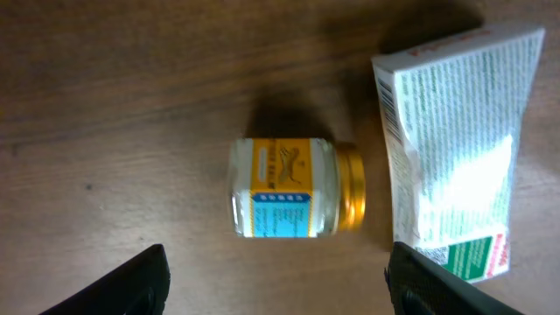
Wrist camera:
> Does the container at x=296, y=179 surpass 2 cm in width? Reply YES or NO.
YES.
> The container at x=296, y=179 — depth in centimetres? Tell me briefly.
Roughly 10.4 cm from the viewpoint.
